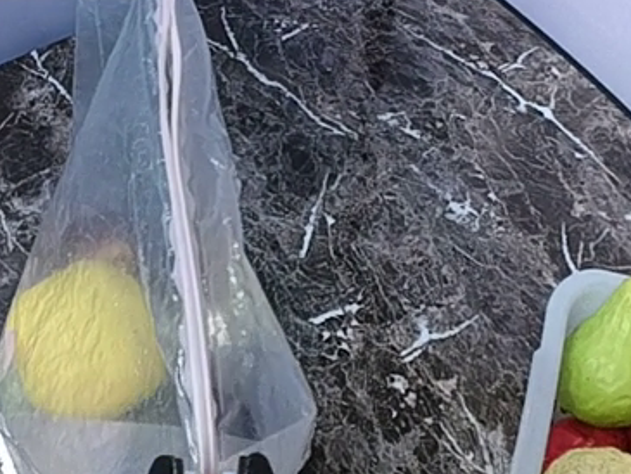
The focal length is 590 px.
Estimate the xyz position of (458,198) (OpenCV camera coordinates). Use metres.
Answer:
(0.123, -0.031, 0.498)

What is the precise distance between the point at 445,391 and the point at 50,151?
39.8cm

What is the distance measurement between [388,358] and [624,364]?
171mm

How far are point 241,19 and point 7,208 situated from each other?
320mm

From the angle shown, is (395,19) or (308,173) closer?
(308,173)

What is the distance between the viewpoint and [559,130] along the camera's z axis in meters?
0.55

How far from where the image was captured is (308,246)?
1.531 ft

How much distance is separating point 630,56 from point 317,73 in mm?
340

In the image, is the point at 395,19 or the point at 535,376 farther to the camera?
the point at 395,19

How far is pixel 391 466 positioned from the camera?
381 mm

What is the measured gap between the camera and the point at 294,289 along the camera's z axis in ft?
1.47

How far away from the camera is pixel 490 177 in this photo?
51.2 centimetres

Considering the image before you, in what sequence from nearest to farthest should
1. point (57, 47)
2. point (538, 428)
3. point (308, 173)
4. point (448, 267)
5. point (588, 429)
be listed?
point (538, 428) → point (588, 429) → point (448, 267) → point (308, 173) → point (57, 47)

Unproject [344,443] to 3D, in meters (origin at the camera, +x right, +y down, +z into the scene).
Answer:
(0.023, 0.140, 0.388)

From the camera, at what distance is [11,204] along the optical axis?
1.543 feet

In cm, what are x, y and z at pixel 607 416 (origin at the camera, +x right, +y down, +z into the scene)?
(17.2, 10.5, 30.9)

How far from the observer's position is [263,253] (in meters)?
0.46

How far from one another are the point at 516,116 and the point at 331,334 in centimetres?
29.0

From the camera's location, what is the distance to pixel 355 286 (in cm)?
45.1

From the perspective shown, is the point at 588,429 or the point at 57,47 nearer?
the point at 588,429

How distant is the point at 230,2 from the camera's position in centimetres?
62.6

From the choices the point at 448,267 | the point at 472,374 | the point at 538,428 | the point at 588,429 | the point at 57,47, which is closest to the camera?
the point at 538,428

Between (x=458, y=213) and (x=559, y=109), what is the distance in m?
0.18
